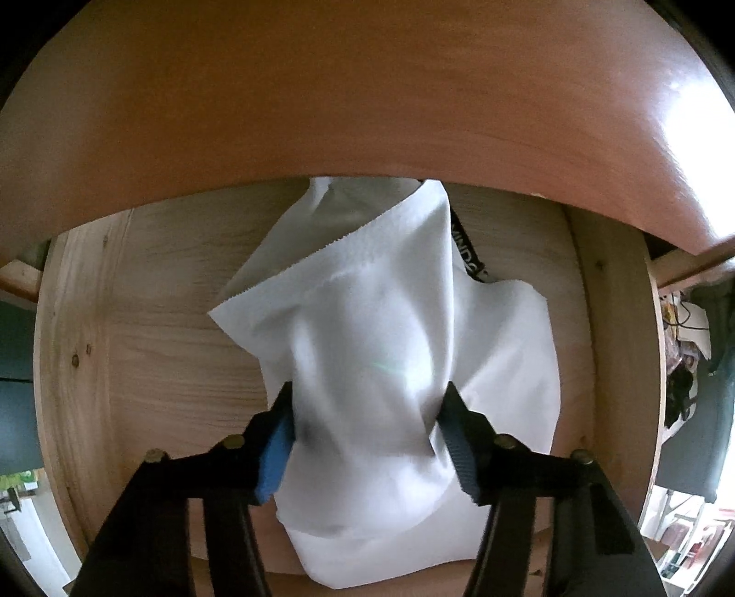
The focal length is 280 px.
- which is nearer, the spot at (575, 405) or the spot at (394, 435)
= spot at (394, 435)
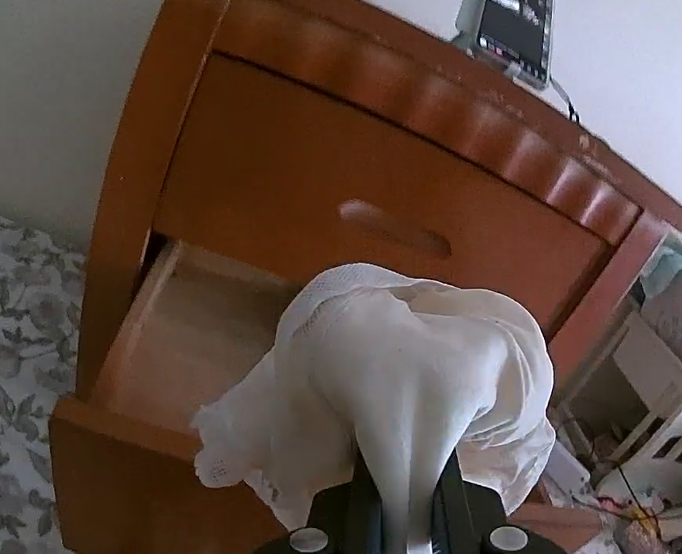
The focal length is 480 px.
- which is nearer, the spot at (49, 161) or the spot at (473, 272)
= spot at (473, 272)
